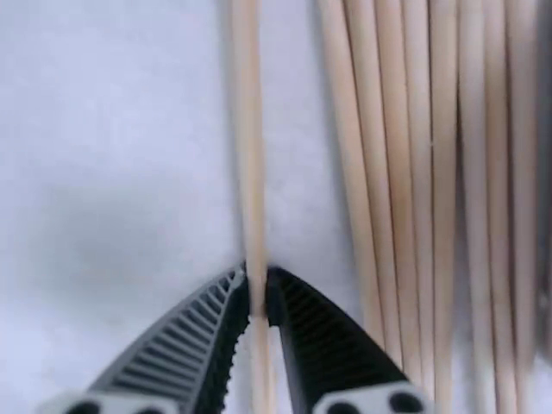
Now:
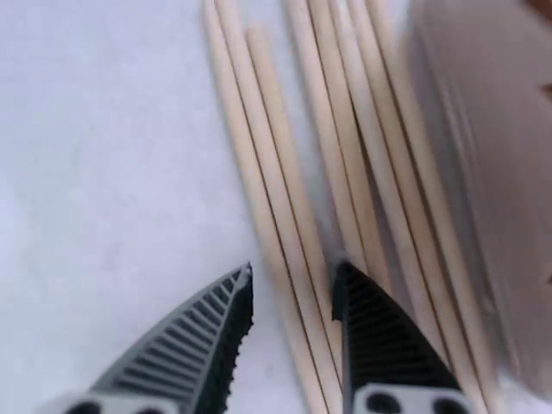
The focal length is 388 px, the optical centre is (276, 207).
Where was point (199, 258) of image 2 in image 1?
[253, 244]
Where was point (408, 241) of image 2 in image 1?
[483, 243]
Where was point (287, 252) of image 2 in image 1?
[351, 244]
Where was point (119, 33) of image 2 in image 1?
out of view
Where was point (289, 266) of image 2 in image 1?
[350, 258]
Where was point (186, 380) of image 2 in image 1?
on the gripper
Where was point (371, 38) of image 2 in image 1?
[500, 10]
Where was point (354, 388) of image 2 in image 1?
on the gripper
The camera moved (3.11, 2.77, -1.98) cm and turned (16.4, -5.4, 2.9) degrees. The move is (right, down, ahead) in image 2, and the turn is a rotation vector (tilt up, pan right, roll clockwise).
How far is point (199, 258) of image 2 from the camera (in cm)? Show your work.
In image 1: (253, 244)
Lens distortion: small
Without the rotation = (253, 244) rotated by (-16.4, 5.4, -2.9) degrees = (295, 363)
Disparity in y = 363 − 258 = 105 px
Pixels from centre = 363 − 207 = 156 px
Depth = (focal length × move down − pixels from centre × move ahead) ÷ disparity = (388 × 2.77 − 156 × (-1.98)) ÷ 105 = (1074.76 − (-308.88)) ÷ 105 = 1383.64 ÷ 105 = 13.2 cm
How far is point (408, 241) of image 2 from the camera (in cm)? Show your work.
In image 1: (483, 243)
Lens distortion: small
Without the rotation = (483, 243) rotated by (-16.4, 5.4, -2.9) degrees = (555, 354)
Disparity in x = 555 − 408 = 147 px
Pixels from centre = 555 − 276 = 279 px
Depth = (focal length × move right − pixels from centre × move ahead) ÷ disparity = (388 × 3.11 − 279 × (-1.98)) ÷ 147 = (1206.68 − (-552.42)) ÷ 147 = 1759.1 ÷ 147 = 12.0 cm
